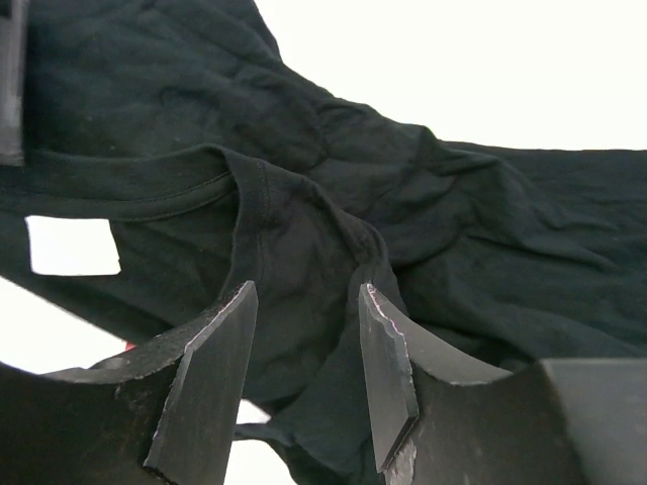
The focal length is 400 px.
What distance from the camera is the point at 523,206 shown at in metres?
0.360

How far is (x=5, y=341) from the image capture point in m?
0.468

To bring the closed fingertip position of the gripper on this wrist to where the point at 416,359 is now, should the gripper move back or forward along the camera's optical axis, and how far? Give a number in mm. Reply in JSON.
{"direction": "back", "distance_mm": 71}

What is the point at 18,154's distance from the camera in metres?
0.149

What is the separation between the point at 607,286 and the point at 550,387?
14.17 inches

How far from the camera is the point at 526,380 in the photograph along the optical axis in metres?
0.035

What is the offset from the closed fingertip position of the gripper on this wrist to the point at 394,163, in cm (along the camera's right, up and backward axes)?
(6.5, 8.7, -17.7)

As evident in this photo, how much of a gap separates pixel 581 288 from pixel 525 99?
0.237m

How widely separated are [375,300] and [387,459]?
4.6 cm

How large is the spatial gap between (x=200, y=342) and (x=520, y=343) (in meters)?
0.294

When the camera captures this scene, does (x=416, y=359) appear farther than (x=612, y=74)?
No

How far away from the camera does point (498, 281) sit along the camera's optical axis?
1.147ft

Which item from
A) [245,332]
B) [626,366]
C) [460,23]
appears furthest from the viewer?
[460,23]

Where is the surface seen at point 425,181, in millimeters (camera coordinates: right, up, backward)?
(89, 59, -350)

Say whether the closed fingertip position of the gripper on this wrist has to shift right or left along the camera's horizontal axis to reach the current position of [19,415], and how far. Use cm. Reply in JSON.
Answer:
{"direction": "left", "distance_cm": 2.4}

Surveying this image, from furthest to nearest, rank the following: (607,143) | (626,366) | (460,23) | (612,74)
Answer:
(460,23) → (612,74) → (607,143) → (626,366)

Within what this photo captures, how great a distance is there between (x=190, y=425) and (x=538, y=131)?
18.01 inches

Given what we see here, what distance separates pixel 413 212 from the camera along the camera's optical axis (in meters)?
0.349

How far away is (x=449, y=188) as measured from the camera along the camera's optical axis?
361 millimetres

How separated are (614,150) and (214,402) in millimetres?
440

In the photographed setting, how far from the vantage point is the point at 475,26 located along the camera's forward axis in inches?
21.02

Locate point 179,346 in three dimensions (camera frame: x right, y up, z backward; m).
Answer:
(-0.031, -0.021, -0.086)

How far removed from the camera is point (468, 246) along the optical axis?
0.370m

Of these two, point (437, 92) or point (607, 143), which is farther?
point (437, 92)

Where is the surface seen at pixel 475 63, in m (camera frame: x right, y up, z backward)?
(0.194, 0.237, -0.502)

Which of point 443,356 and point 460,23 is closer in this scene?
point 443,356

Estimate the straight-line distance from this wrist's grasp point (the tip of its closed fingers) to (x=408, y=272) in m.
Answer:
0.221
